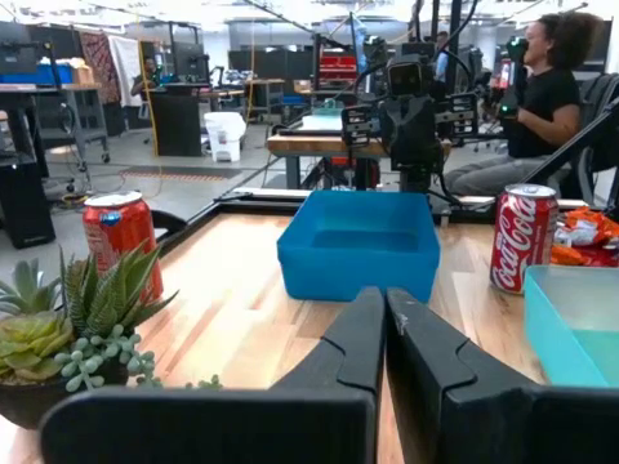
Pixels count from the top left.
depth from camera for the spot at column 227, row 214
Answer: 806 mm
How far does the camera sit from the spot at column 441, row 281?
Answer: 522 mm
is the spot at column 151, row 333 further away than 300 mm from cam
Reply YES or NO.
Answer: YES
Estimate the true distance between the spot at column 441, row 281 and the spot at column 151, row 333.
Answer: 341 mm
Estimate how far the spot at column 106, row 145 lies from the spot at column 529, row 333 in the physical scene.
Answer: 6224 mm
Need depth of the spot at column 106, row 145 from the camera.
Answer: 5766 mm
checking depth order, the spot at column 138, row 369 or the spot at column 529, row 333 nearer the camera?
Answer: the spot at column 138, row 369
